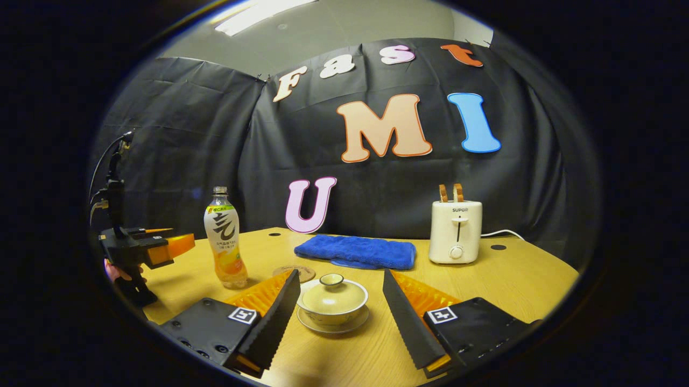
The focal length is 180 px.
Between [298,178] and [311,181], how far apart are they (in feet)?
0.324

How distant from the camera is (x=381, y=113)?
2.202 feet

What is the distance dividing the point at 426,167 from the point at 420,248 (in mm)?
354

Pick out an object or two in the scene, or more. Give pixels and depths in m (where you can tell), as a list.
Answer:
- blue folded towel [357,251]: 0.450 m
- round coaster [307,273]: 0.364 m
- white toaster [455,230]: 0.345 m
- uncapped bottle [226,244]: 0.242 m
- wooden table [527,279]
- lidded cream teacup [332,301]: 0.163 m

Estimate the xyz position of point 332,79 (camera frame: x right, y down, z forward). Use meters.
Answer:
(-0.072, -0.799, 0.808)

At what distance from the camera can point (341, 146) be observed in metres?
0.809

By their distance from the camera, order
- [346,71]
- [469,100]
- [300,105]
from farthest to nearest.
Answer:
[300,105] > [346,71] > [469,100]

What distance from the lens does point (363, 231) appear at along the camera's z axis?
30.97 inches

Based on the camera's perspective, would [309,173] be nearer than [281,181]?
Yes

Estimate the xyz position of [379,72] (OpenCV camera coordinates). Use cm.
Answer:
(17.9, -74.1, 66.9)

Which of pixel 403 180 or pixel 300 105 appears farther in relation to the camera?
pixel 300 105

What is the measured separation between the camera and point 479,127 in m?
0.487

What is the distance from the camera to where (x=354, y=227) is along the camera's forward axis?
80.3cm

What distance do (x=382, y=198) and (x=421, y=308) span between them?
0.672 meters

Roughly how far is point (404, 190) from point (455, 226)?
356 millimetres

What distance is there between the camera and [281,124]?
100.7 centimetres

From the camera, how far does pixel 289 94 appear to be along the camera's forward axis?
98.4 cm

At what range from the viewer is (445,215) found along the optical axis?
0.363m
